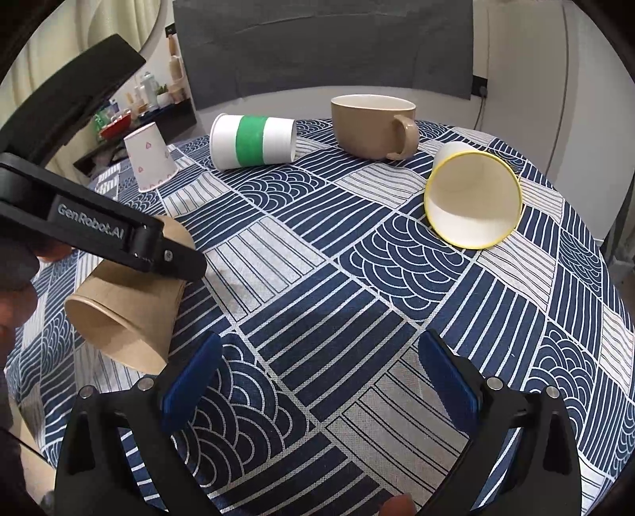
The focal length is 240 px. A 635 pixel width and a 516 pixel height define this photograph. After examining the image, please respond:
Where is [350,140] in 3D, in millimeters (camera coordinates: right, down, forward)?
(38, -138, 246)

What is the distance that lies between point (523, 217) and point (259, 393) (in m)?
0.276

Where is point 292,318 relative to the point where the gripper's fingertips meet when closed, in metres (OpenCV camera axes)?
(-0.015, -0.005, 0.007)

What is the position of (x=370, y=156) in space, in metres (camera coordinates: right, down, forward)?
(0.060, -0.121, 0.252)

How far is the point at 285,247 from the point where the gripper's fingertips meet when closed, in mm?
71

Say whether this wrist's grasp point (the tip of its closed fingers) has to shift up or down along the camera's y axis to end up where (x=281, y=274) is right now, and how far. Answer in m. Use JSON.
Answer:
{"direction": "up", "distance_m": 0.030}

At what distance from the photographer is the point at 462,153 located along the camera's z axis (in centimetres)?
12.2

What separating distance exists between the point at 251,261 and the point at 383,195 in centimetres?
13.0

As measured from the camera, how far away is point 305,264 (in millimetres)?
164

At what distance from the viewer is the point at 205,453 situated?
85 mm

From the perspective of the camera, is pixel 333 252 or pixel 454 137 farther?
pixel 454 137

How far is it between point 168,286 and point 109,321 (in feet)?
0.205

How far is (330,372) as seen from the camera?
4.48 inches

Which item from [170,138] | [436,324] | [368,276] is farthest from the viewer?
[170,138]

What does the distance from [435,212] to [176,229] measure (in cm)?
17.7

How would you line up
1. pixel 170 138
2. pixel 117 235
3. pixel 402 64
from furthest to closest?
pixel 170 138 → pixel 402 64 → pixel 117 235

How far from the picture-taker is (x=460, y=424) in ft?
0.201

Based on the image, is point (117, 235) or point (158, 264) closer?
point (117, 235)

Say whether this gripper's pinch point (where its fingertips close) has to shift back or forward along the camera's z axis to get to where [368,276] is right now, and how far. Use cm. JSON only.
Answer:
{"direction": "forward", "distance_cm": 2.2}

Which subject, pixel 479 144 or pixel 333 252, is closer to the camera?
pixel 333 252

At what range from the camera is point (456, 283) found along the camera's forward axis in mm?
140

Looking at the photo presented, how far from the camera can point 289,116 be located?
85.4 centimetres

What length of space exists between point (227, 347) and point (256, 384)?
0.028 m

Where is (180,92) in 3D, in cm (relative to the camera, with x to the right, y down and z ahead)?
(-59.7, -75.3, 75.0)

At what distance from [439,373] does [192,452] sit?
12.5 centimetres

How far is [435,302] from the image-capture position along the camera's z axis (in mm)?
133

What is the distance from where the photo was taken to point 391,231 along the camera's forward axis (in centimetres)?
17.8
